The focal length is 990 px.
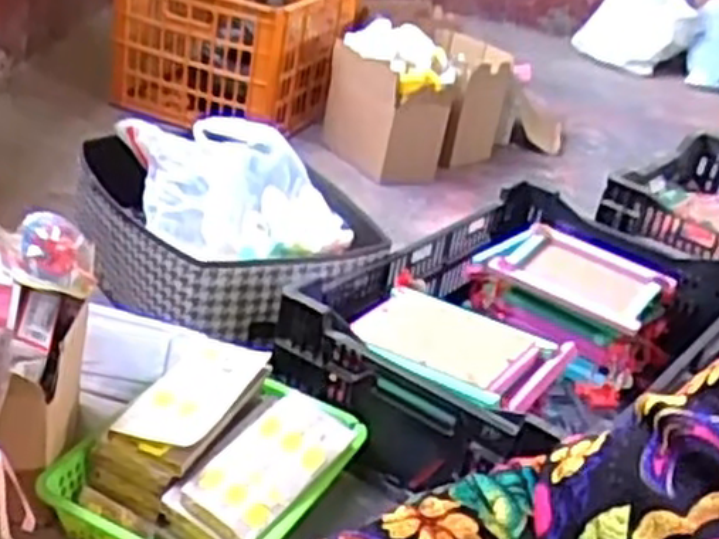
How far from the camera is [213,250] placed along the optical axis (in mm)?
1441

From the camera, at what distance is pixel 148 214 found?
4.705 feet

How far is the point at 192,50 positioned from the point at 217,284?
1.136 m

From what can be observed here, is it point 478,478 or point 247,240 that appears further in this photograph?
point 247,240

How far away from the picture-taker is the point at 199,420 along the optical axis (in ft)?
3.373

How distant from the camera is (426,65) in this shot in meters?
2.038

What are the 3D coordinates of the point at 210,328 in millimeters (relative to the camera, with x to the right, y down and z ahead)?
(-193, 76, 1273)

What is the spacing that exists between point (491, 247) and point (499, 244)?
0.054ft

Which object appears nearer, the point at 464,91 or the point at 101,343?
the point at 101,343

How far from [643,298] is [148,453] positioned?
79.8cm

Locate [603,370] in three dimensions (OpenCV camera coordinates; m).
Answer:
(0.344, 0.145, 1.432)

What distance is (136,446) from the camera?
3.242 feet

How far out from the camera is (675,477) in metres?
0.273

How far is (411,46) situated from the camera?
207.7 centimetres

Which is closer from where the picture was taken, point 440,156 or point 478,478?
point 478,478

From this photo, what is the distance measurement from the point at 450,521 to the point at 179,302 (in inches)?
38.49

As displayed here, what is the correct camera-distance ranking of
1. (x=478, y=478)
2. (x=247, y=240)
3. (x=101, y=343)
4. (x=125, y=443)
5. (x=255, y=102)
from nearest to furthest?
(x=478, y=478) → (x=125, y=443) → (x=101, y=343) → (x=247, y=240) → (x=255, y=102)

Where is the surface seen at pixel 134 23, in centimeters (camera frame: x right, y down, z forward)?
(-51.0, -55.4, 224.3)

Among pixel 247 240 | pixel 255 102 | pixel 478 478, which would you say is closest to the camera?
pixel 478 478

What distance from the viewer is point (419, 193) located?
2.050 meters

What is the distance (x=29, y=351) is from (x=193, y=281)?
32.0 cm

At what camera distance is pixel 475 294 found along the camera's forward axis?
5.082 ft

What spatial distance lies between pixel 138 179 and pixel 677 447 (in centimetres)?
132.3
